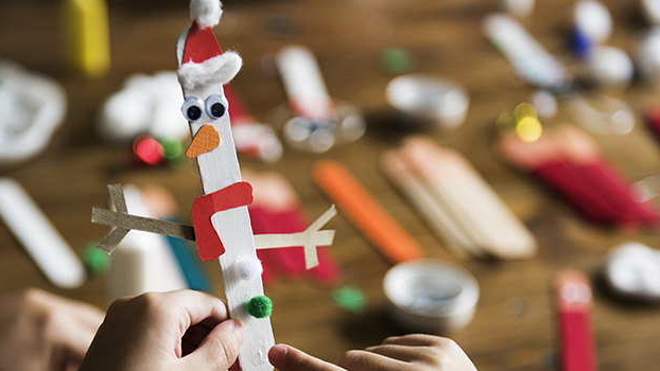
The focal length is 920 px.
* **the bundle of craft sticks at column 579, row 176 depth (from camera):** 620 mm
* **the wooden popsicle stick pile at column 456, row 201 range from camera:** 596 mm
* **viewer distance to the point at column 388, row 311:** 518 mm
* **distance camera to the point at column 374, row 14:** 864 mm
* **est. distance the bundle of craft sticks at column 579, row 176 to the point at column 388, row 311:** 194 mm
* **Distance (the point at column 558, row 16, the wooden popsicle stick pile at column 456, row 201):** 333 mm
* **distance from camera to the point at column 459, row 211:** 588 mm
